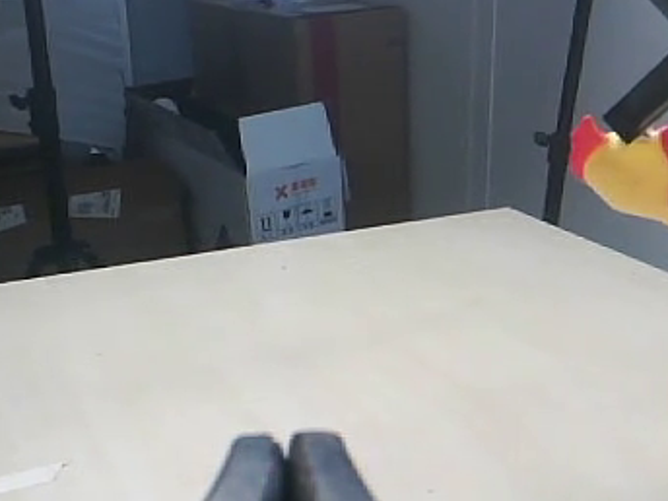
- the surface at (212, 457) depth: 63.0cm.
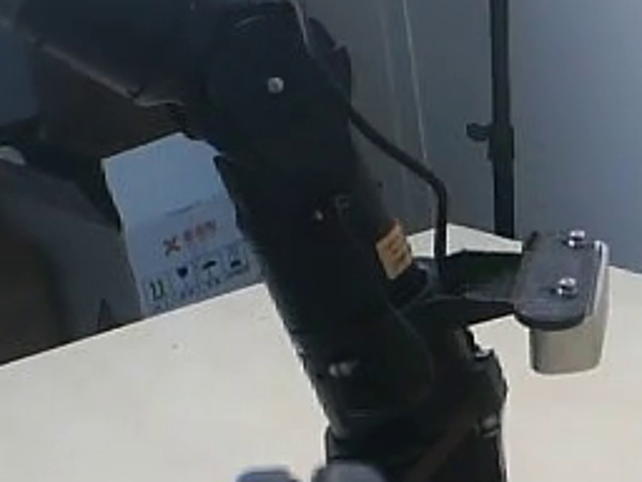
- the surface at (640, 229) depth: 148.7cm.
